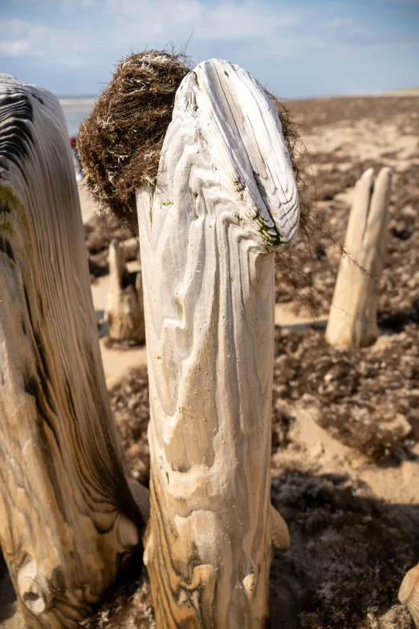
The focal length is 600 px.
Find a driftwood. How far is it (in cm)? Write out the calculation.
Location: (361, 264)
Edges: (348, 345), (382, 168)
Span in pixels = √((382 - 348)² + (345 - 168)²) = 180 px
Actual span ≈ 62.1 cm
Distance from the camera = focal length · actual span / span in pixels = 600 · 62.1 / 180 = 207.0 cm
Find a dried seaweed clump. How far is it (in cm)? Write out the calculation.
Location: (144, 130)
Edges: (78, 140), (288, 112)
Span in pixels = √((288 - 78)² + (140 - 112)²) = 212 px
Actual span ≈ 29.9 cm
Distance from the camera = focal length · actual span / span in pixels = 600 · 29.9 / 212 = 84.6 cm
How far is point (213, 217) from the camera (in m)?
0.783
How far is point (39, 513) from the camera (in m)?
1.001
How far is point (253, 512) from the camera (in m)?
0.954
